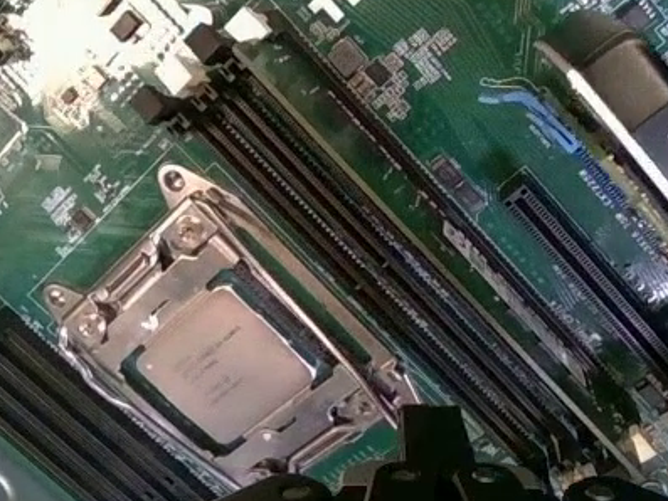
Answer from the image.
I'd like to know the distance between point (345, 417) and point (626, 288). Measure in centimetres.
That's roughly 8.8cm.

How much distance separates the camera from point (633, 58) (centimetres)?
8.6cm or so.

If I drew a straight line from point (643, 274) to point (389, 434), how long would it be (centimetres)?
It's about 8.7cm.

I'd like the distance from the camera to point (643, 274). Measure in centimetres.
Roughly 16.8cm.

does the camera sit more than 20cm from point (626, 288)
No.

